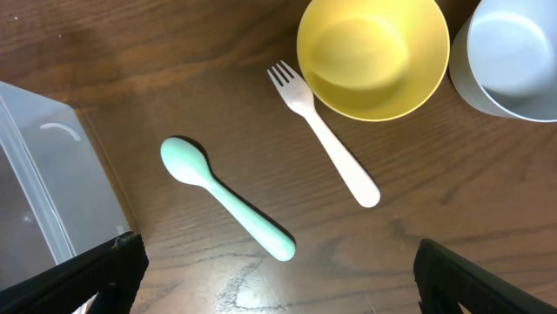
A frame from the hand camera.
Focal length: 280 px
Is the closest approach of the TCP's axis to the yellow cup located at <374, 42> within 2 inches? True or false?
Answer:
False
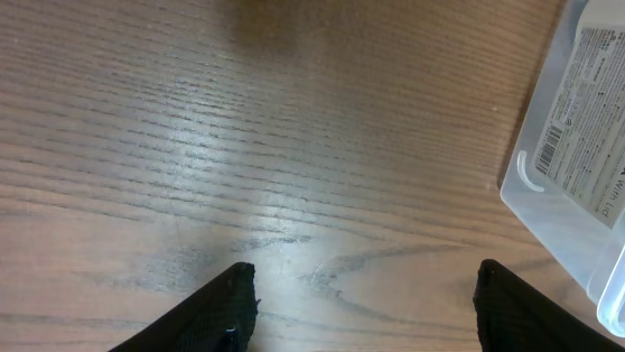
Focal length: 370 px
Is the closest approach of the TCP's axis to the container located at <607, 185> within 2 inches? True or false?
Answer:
False
